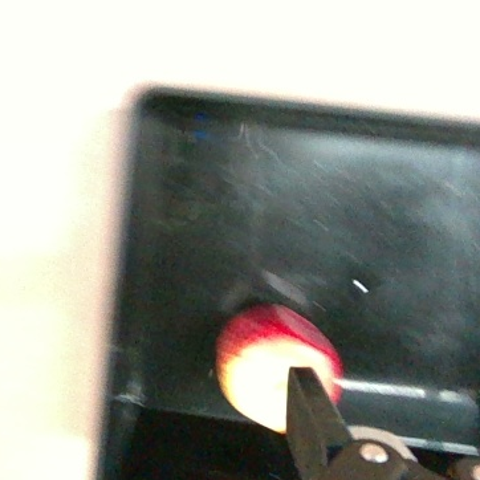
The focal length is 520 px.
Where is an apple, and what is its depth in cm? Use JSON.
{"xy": [267, 340], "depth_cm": 30.4}
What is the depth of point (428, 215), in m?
0.343
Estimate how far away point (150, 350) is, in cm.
37.5
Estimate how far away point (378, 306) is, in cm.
35.6
